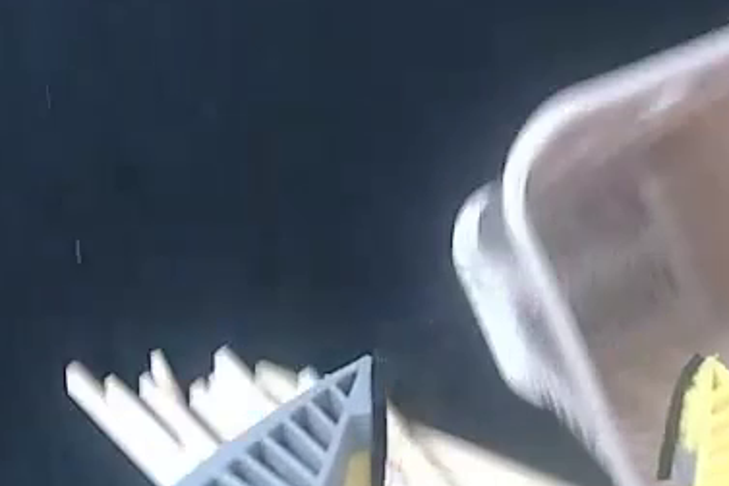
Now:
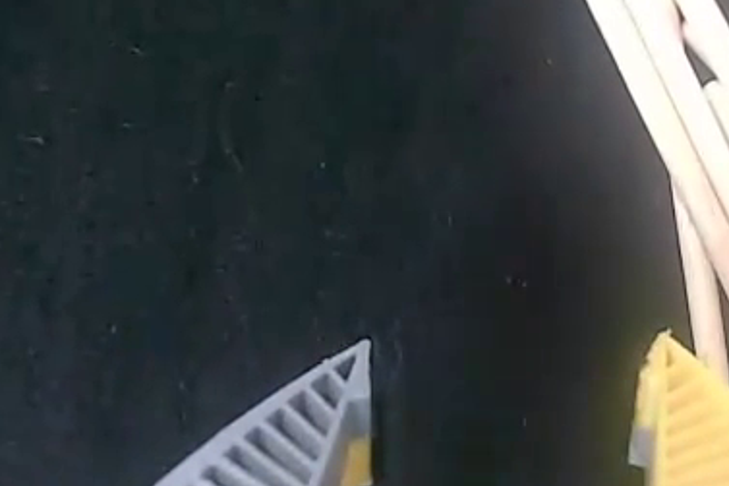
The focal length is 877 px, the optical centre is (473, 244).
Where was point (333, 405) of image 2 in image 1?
on the gripper
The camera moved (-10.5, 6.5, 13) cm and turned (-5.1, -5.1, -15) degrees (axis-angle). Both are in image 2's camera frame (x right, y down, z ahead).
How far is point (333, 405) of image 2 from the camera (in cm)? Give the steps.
Match in image 1: it moves with the camera, so can't triangulate
Estimated depth ≈ 12.2 cm
